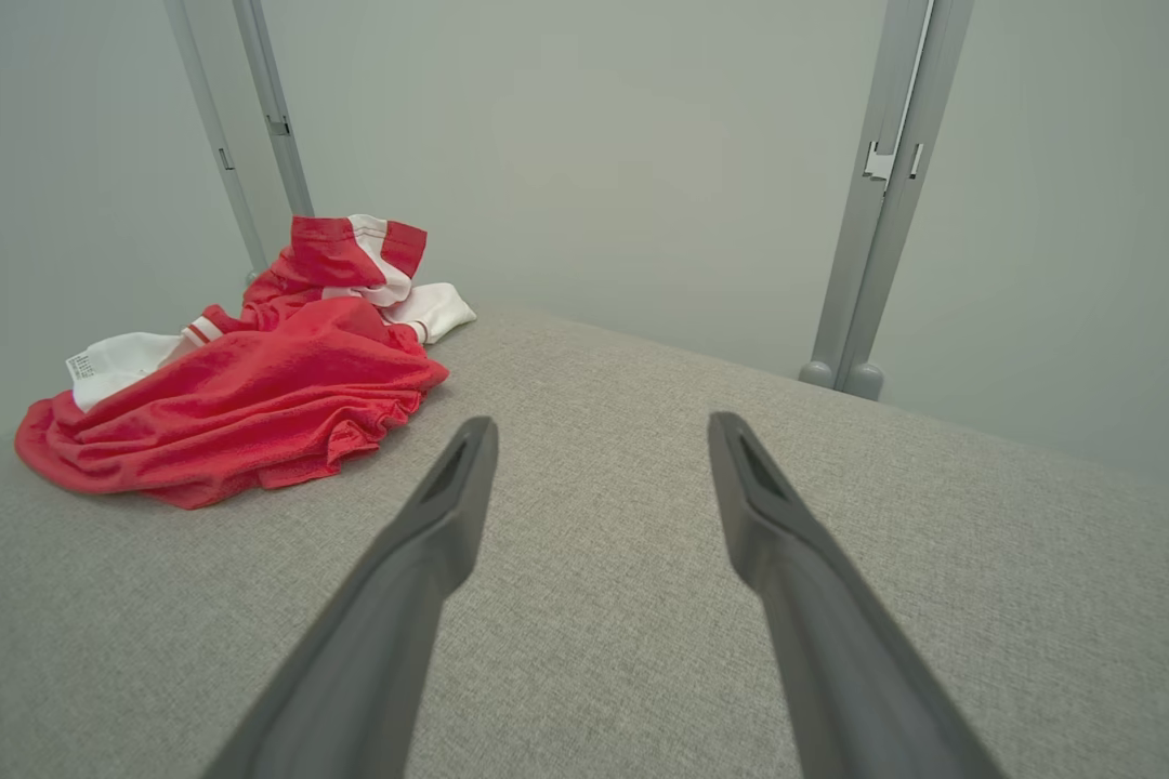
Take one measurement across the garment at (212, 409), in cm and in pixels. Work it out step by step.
Actual size ~ 27.0 cm
Edges: (81, 493), (414, 283)
Size in pixels = sqrt((414 - 81)**2 + (493 - 283)**2) = 394 px
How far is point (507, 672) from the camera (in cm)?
20.5
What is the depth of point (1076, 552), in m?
0.24
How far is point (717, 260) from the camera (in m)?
0.67
